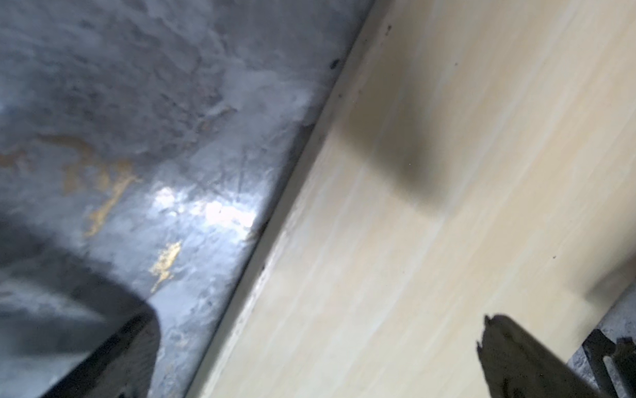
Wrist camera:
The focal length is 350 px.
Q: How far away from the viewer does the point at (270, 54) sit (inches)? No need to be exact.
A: It's 3 inches away.
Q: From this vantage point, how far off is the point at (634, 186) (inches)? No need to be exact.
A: Approximately 7 inches.
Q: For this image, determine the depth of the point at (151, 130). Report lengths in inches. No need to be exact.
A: The point at (151, 130) sits about 3 inches away.
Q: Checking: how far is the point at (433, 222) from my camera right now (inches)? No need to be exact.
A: Roughly 5 inches.
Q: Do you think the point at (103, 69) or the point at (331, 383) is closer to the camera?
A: It's the point at (103, 69).
